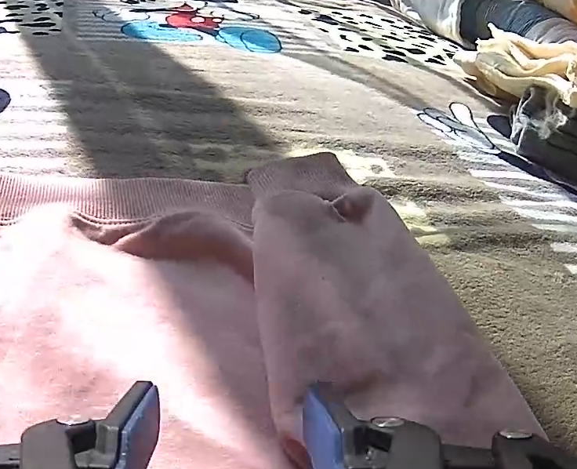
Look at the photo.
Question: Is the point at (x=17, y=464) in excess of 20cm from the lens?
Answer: No.

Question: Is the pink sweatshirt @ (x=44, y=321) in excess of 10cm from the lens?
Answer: Yes.

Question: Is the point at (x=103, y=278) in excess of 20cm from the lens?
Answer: Yes.

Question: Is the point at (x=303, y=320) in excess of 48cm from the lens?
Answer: No.

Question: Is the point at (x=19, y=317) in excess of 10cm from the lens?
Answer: Yes.

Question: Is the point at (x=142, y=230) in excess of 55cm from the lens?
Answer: No.

